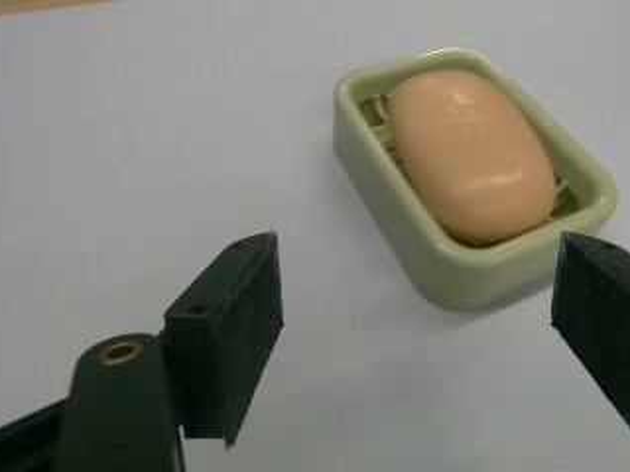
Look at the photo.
How wide is the pale green soap dish, for grasping purposes? Report lengths in millimeters. Digits only.
Answer: 90
What's the camera's distance to the peach-coloured oval soap bar? Report lengths in millimeters. Digits only.
Answer: 167
how far away is the pale green soap dish from the camera in this shot
Report lengths in millimeters. Digits only.
Answer: 155
